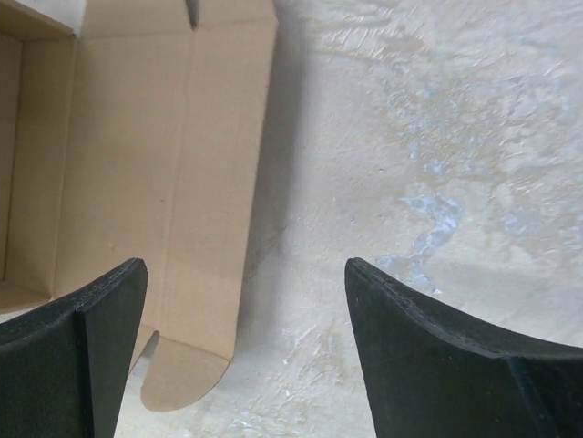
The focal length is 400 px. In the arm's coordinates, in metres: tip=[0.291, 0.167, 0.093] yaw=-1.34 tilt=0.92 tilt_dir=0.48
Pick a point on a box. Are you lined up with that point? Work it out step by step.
Box: at (84, 137)
Where the gripper would land if it went straight down: (290, 249)
Error right in the image ≈ -0.133 m
Error up in the image ≈ 0.070 m
Image right, in the arm's axes = (cos(yaw), sin(yaw)) = (cos(-1.34), sin(-1.34)) = (0.229, -0.973)
Image up, in the arm's axes = (-sin(yaw), cos(yaw)) = (0.973, 0.229)
Move = error right × image right + error up × image up = -0.133 × (0.229, -0.973) + 0.070 × (0.973, 0.229) = (0.038, 0.145) m
Goal = tip + move = (0.291, 0.167) + (0.038, 0.145) = (0.329, 0.312) m
Length of the move = √(0.038² + 0.145²) = 0.150 m
Lined up (within 0.02 m)? 0.150 ≥ 0.02, so no
